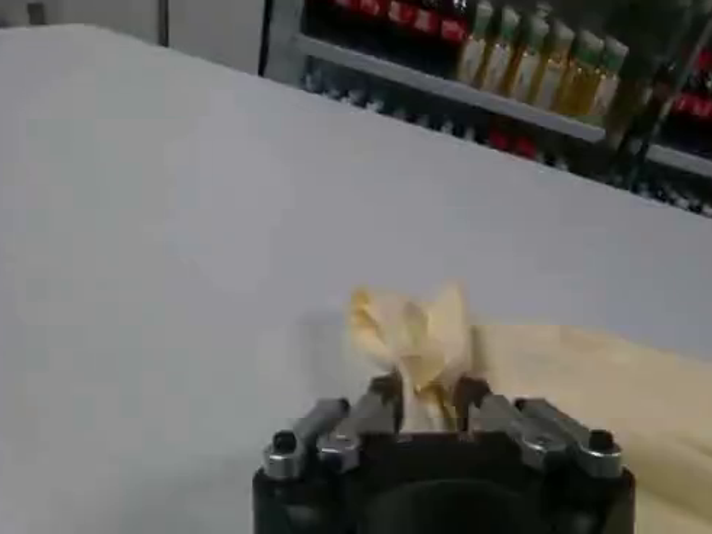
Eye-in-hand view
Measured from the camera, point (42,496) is 16.1 cm away.
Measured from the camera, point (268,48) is 122.4 cm away.
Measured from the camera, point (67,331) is 21.9 cm away.
